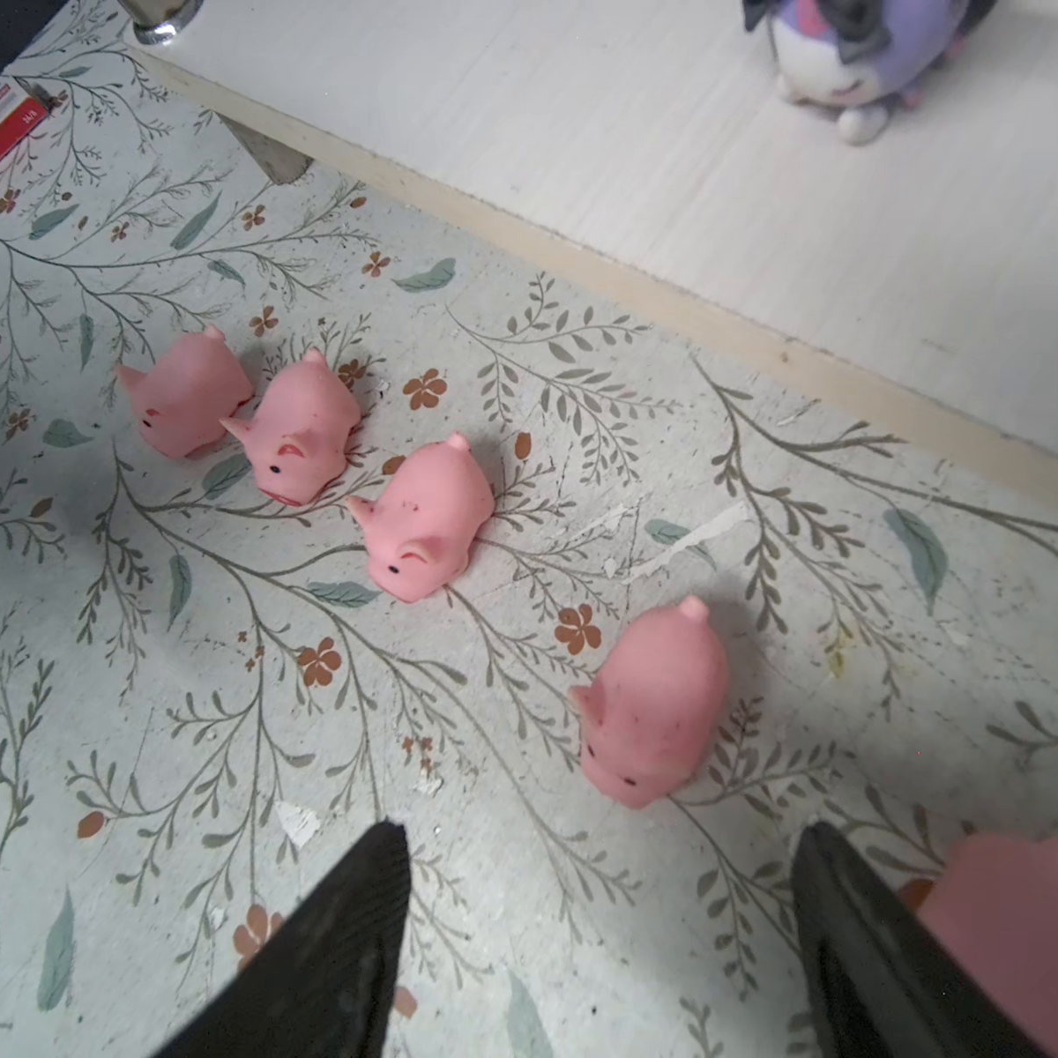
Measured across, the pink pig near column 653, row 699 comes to 30 millimetres.
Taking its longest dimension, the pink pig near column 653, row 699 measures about 44 millimetres.
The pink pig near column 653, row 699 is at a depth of 139 millimetres.
